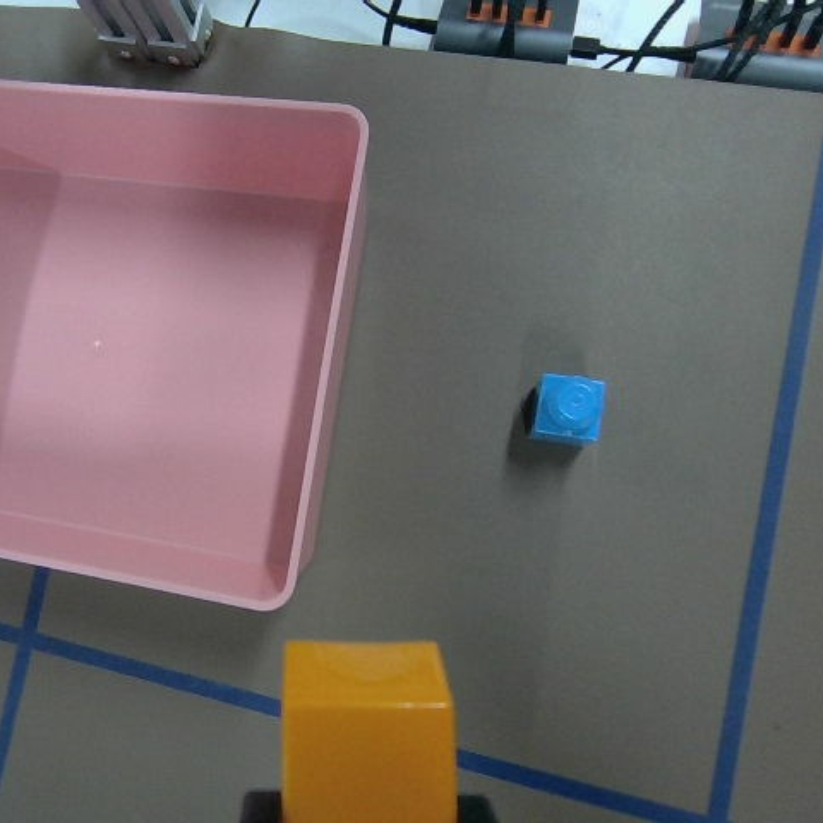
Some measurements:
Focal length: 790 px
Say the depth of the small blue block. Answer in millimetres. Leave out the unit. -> 389
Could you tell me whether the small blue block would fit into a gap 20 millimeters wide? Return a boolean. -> false
